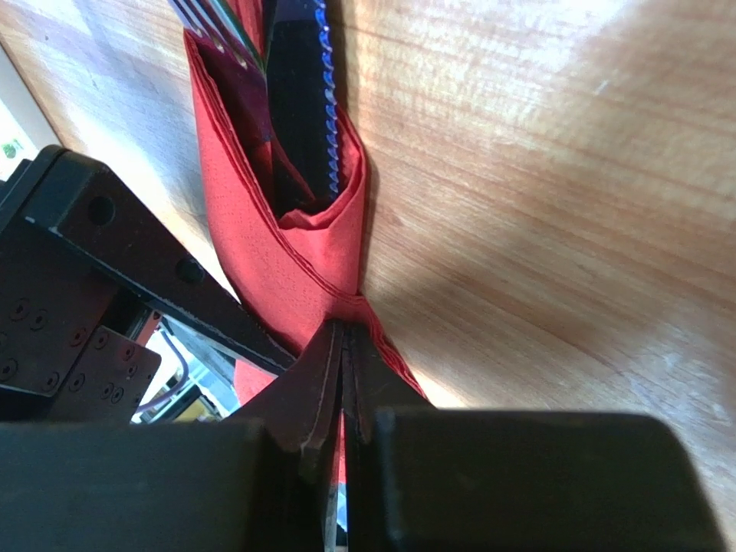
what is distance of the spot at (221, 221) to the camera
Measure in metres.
0.130 m
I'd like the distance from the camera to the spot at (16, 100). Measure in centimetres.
24.6 cm
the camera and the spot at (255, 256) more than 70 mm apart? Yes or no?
yes
